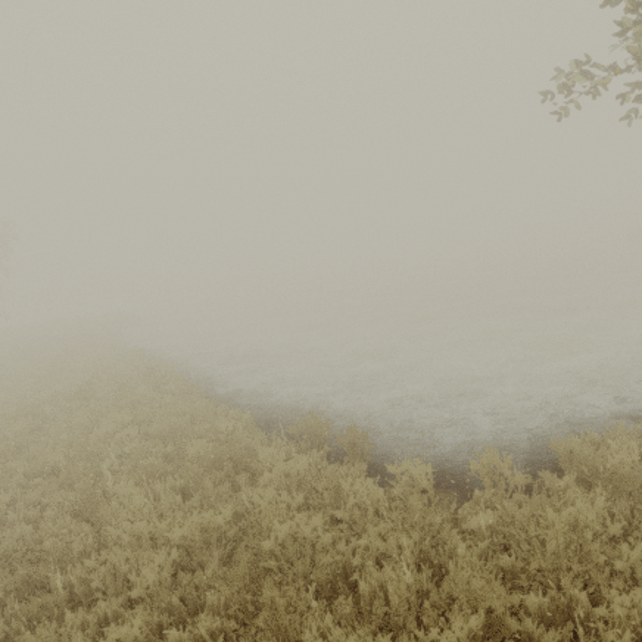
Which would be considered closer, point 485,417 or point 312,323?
point 485,417

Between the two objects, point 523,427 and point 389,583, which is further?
point 523,427

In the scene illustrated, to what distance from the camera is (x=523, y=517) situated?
13.7ft

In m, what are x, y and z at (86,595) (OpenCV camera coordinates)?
(-2.37, 2.80, 4.73)

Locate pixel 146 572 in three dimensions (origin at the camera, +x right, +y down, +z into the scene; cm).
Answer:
(-157, 228, 420)

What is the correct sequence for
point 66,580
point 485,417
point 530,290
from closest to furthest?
1. point 66,580
2. point 485,417
3. point 530,290

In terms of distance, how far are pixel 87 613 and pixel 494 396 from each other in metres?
7.50

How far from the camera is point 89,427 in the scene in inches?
390

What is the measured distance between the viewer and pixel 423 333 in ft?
56.9

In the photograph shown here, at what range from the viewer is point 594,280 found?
25.4 metres

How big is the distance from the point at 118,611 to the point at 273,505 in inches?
65.9

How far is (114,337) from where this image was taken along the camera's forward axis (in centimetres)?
2838

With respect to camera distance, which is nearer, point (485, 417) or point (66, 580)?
point (66, 580)

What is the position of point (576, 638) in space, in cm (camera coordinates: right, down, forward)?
(195, 243, 331)

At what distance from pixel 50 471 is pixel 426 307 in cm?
2003

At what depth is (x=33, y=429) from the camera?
34.4 feet

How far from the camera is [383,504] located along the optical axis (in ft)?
15.5

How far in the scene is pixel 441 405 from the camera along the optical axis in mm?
9007

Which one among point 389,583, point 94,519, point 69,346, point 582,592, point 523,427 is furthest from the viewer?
point 69,346

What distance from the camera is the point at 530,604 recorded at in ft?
11.1

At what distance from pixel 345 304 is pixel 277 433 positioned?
22.9 meters

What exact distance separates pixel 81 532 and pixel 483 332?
13.7m
